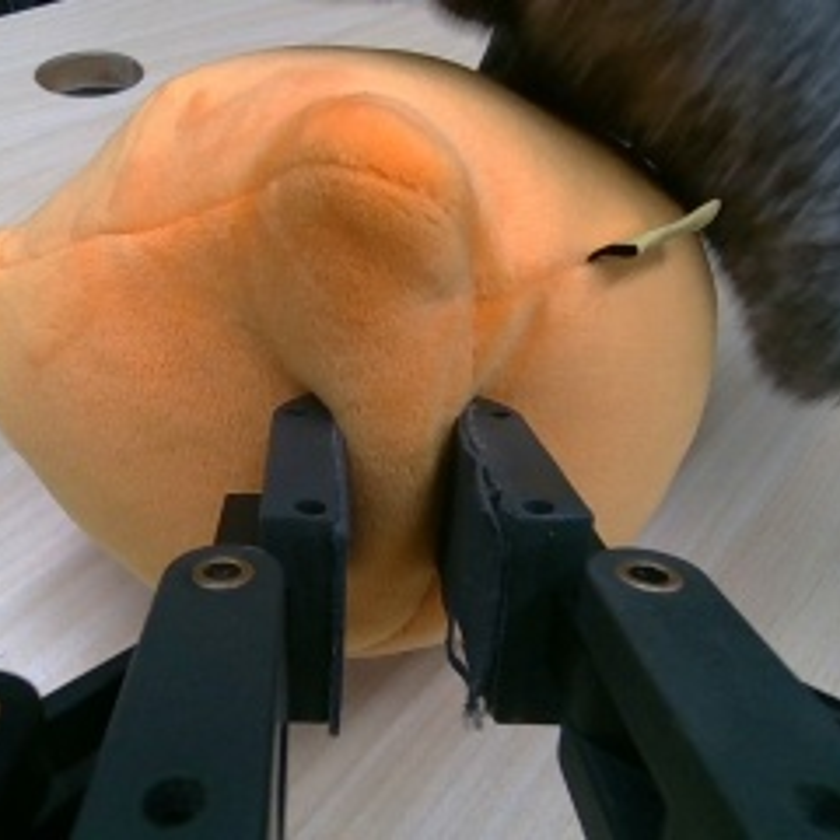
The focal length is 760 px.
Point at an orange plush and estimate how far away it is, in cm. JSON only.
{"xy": [327, 229], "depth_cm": 8.7}
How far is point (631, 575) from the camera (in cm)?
7.1
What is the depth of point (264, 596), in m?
0.07
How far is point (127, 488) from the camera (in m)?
0.10
